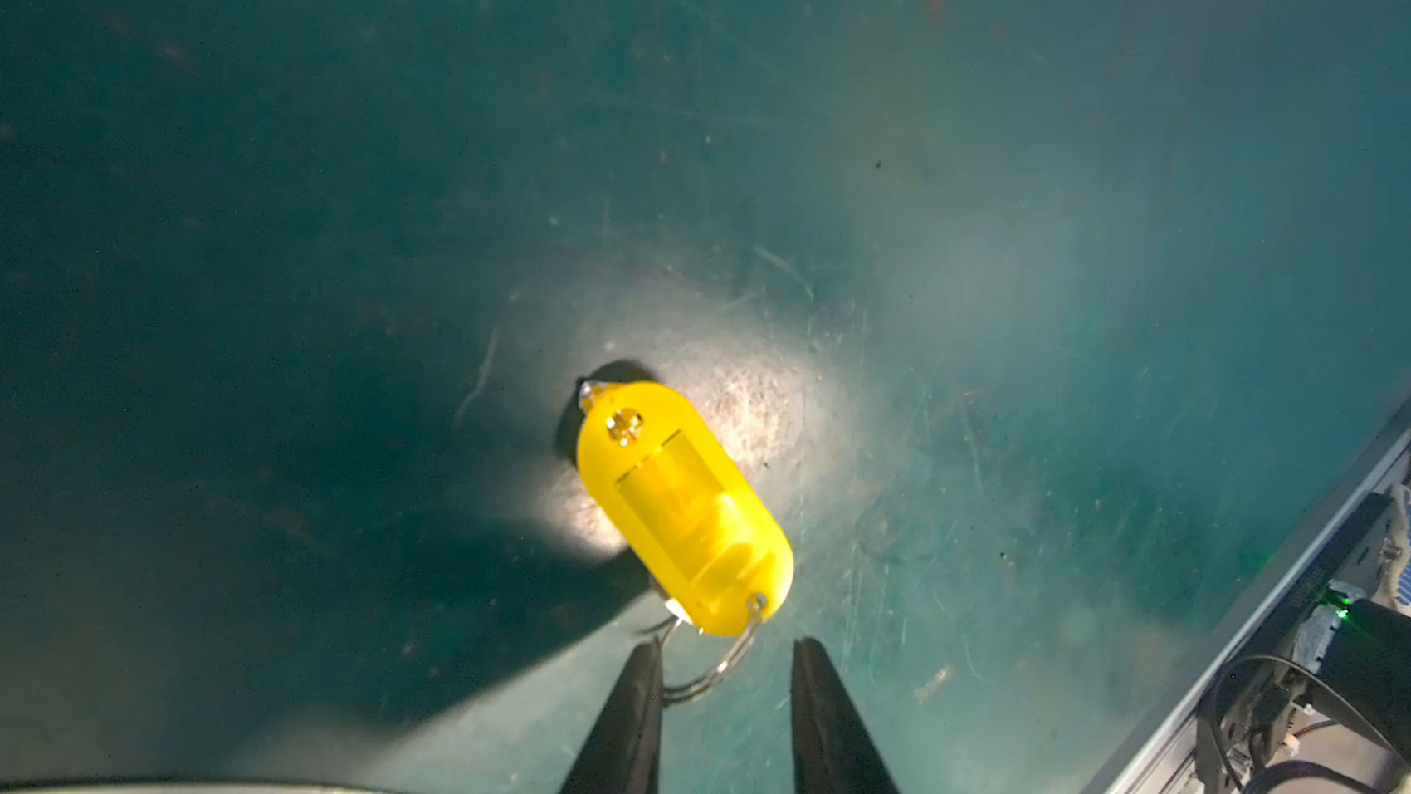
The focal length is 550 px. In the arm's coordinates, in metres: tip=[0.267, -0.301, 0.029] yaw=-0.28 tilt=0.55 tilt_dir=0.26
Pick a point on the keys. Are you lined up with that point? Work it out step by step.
Keys: at (684, 501)
Going straight down, the gripper lands at: (668, 610)
Error right in the image ~ -0.003 m
Error up in the image ~ 0.027 m
Image right, in the arm's axes = (cos(yaw), sin(yaw)) = (cos(-0.28), sin(-0.28)) = (0.961, -0.276)
Image up, in the arm's axes = (-sin(yaw), cos(yaw)) = (0.276, 0.961)
Move = error right * image right + error up * image up = -0.003 * (0.961, -0.276) + 0.027 * (0.276, 0.961) = (0.005, 0.027) m
Goal = tip + move = (0.267, -0.301) + (0.005, 0.027) = (0.272, -0.274) m
Distance to move = sqrt(0.005**2 + 0.027**2) = 0.027 m
Lined up (within 0.02 m)? 0.027 >= 0.02, so no
